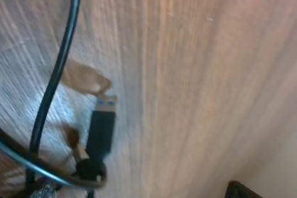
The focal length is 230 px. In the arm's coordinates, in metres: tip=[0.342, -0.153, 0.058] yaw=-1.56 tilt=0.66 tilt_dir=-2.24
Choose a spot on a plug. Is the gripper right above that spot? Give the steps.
Plug: at (101, 130)
Going straight down, the gripper lands at: (79, 89)
Error right in the image ≈ 0.006 m
Error up in the image ≈ -0.036 m
Image right, in the arm's axes = (cos(yaw), sin(yaw)) = (cos(-1.56), sin(-1.56)) = (0.011, -1.000)
Image up, in the arm's axes = (-sin(yaw), cos(yaw)) = (1.000, 0.011)
Move = error right × image right + error up × image up = 0.006 × (0.011, -1.000) + (-0.036) × (1.000, 0.011) = (-0.036, -0.006) m
Goal = tip + move = (0.342, -0.153) + (-0.036, -0.006) = (0.306, -0.159) m
Distance to move = √((-0.036)² + (-0.006)²) = 0.036 m
Lined up (within 0.02 m)? 0.036 ≥ 0.02, so no
